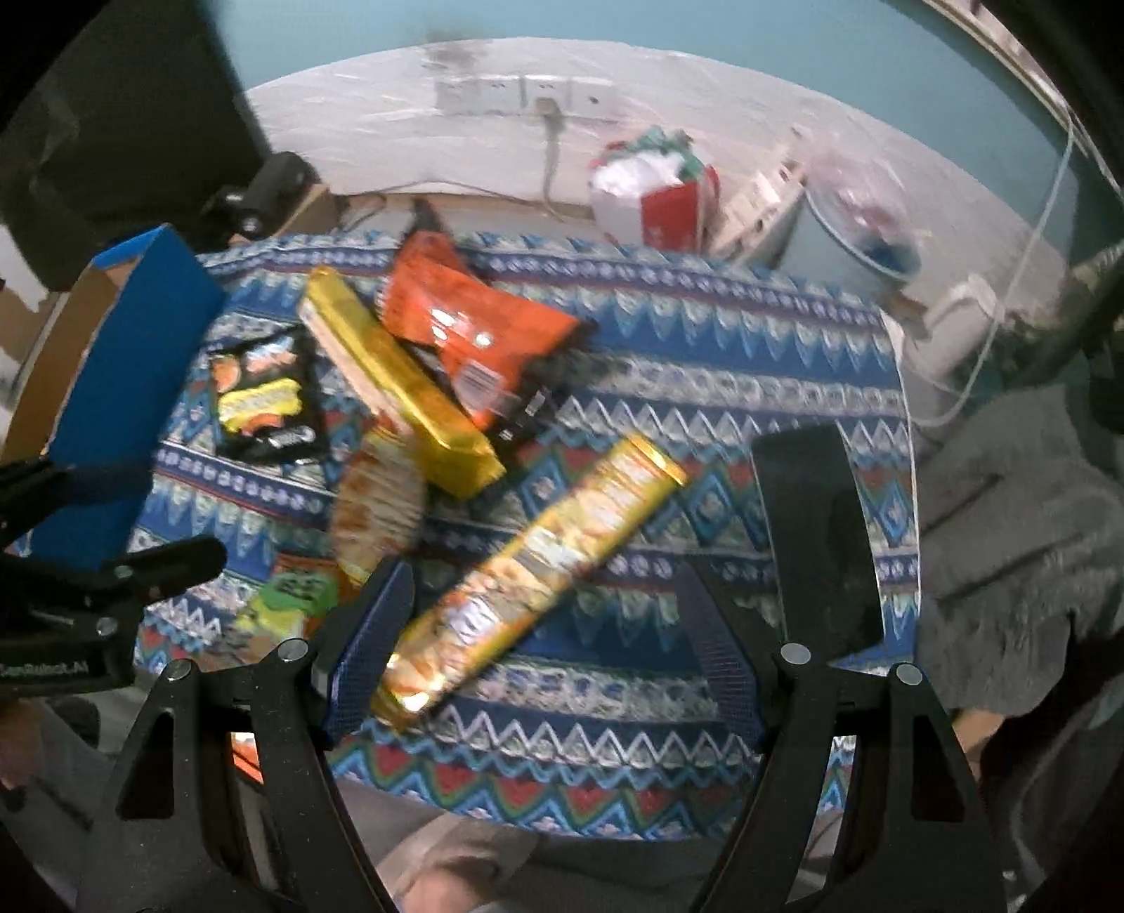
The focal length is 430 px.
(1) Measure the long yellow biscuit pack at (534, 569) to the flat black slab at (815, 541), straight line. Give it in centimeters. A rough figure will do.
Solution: 18
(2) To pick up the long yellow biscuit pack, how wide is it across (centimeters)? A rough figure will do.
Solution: 4
